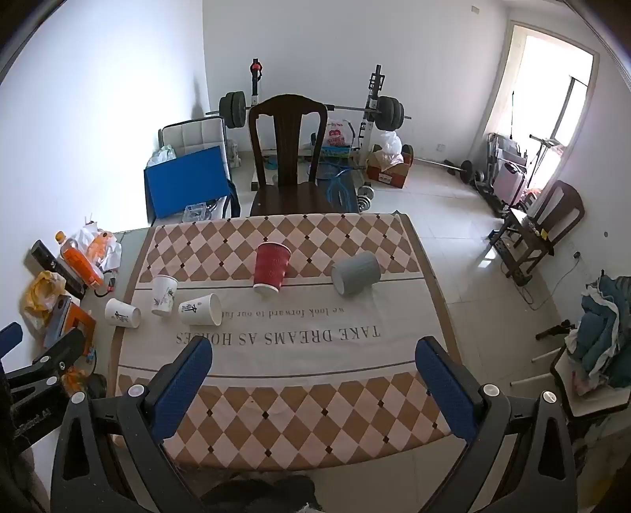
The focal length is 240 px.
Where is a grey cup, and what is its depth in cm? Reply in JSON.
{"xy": [351, 275], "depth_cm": 55.0}
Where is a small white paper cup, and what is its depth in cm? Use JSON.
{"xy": [163, 285], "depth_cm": 51.1}
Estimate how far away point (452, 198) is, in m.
2.15
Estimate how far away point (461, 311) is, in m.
1.38
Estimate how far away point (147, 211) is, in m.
1.06
